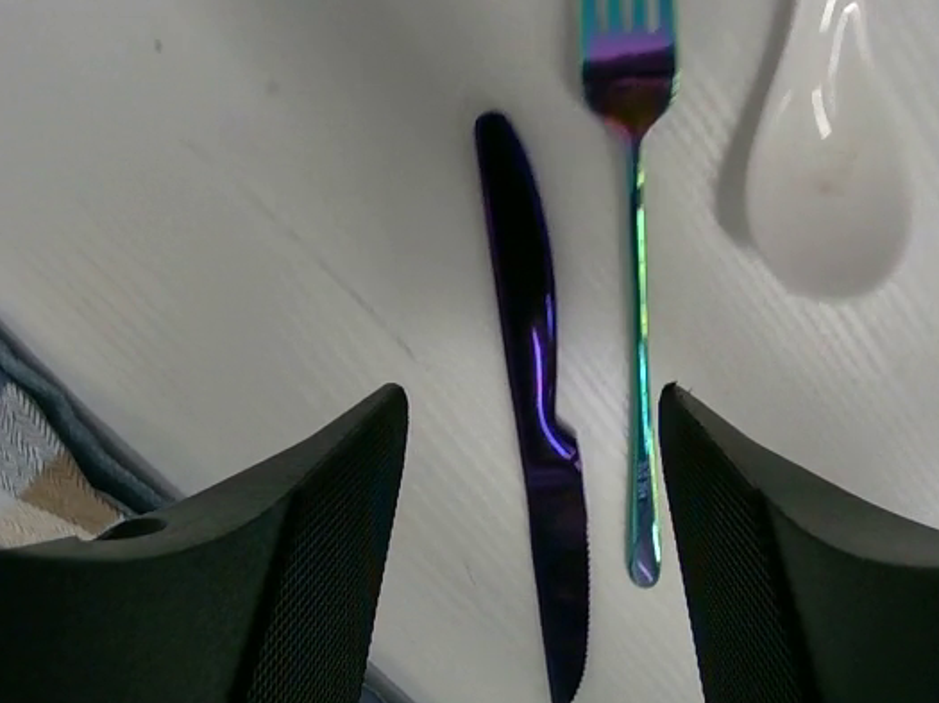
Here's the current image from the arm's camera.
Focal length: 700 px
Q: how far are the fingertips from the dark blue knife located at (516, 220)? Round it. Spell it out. six centimetres
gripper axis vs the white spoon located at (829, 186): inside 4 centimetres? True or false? false
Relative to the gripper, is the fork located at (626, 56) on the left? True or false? false
